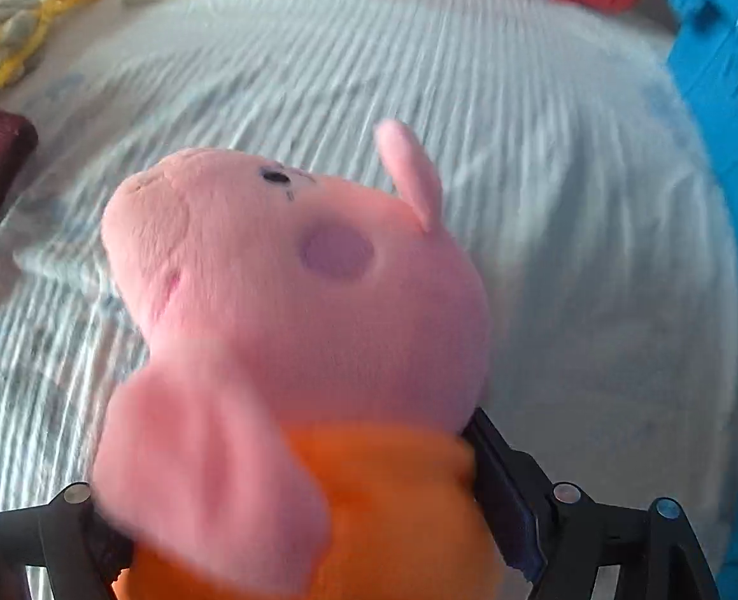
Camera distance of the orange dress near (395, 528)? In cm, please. 7.0
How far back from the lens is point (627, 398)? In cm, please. 16.3
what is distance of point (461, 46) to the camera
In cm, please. 23.0
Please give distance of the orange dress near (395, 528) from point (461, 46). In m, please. 0.282
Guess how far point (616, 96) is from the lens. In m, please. 0.237
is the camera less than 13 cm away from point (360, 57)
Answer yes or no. no
